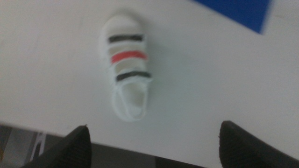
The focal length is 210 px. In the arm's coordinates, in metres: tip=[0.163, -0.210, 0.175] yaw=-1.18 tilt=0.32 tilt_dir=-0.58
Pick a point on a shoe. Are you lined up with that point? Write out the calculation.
Shoe: at (127, 68)
Spot straight below the gripper: (125, 90)
Gap right in the image: about 0.004 m
Gap up in the image: about 0.024 m
Image right, in the arm's axes = (cos(yaw), sin(yaw)) = (cos(-1.18), sin(-1.18)) = (0.381, -0.925)
Image up, in the arm's axes = (-sin(yaw), cos(yaw)) = (0.925, 0.381)
Move = gap right * image right + gap up * image up = 0.004 * (0.381, -0.925) + 0.024 * (0.925, 0.381) = (0.024, 0.005) m
Target = tip + move = (0.163, -0.210) + (0.024, 0.005) = (0.187, -0.205) m
Length of the move = sqrt(0.024^2 + 0.005^2) = 0.025 m
Lined up (within 0.02 m)? 0.025 >= 0.02, so no
